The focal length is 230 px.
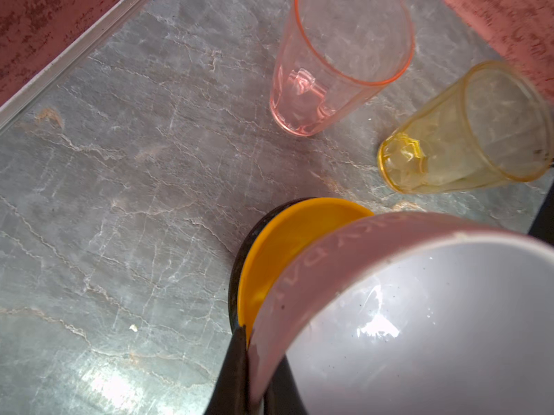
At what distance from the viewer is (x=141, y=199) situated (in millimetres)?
175

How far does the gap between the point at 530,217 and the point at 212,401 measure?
405mm

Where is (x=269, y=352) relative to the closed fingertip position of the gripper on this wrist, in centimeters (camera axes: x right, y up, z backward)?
(0.8, 1.3, 2.9)

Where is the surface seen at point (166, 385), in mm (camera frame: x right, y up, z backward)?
(-80, -120, -162)

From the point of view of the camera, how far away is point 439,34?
0.316 metres

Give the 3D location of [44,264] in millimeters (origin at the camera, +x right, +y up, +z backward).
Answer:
(-163, -38, -148)

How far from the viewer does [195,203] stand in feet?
0.615

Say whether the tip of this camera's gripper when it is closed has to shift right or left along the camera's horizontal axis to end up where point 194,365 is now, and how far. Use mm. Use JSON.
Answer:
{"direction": "left", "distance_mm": 52}

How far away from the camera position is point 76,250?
156 mm

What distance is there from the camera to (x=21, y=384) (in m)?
0.135

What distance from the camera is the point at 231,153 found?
0.204m

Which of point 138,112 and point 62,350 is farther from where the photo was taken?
point 138,112

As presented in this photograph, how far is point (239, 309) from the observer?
0.121 metres

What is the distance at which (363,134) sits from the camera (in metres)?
0.254

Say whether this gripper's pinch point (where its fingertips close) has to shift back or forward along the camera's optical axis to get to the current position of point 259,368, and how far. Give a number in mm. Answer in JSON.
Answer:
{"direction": "back", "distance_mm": 29}

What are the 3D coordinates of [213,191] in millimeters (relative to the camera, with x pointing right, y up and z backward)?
(-55, 13, -194)

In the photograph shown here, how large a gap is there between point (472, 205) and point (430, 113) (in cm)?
15.3

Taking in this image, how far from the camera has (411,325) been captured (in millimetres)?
107

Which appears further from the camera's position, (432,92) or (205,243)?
(432,92)

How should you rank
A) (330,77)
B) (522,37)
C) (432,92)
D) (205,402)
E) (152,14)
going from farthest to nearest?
1. (522,37)
2. (432,92)
3. (152,14)
4. (205,402)
5. (330,77)

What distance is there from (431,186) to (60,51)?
0.366 metres

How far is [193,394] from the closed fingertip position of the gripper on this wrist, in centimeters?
11.9

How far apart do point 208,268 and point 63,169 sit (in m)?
0.130

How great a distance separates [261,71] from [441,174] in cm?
17.7

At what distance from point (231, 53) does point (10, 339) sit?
0.881 ft

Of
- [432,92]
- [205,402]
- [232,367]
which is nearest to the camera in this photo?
[232,367]

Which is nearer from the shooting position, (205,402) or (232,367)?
(232,367)
